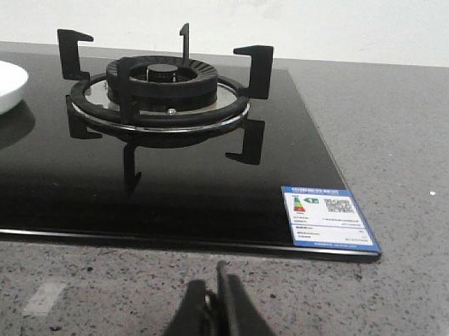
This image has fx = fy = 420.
Does reaching the blue label located at <329, 219> mean moving the hand left or right? Use a full sentence.
The blue label located at <329, 219> is positioned to the gripper's right.
From the tips of the fingers, how far forward along the approach axis is the blue label located at <329, 219>, in m? No need to be exact. Use a full sentence.
For the fingertips to be even with the blue label located at <329, 219>, the arm must advance 0.14 m.
